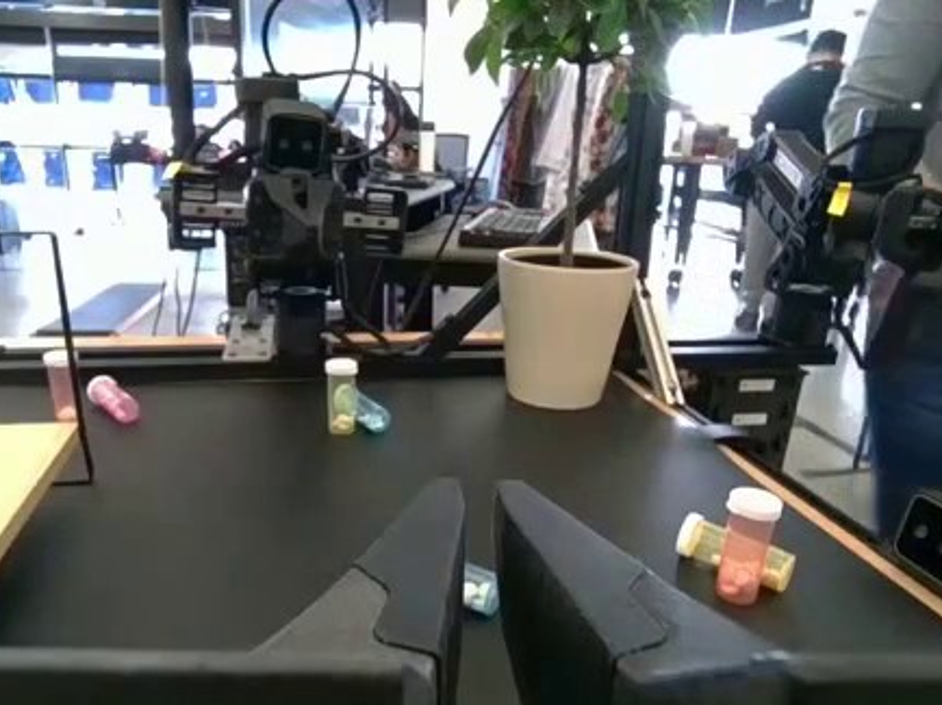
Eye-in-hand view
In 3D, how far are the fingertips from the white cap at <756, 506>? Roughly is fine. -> 33 centimeters.
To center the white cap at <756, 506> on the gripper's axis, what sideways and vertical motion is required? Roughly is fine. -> Right 18 centimeters, down 13 centimeters.
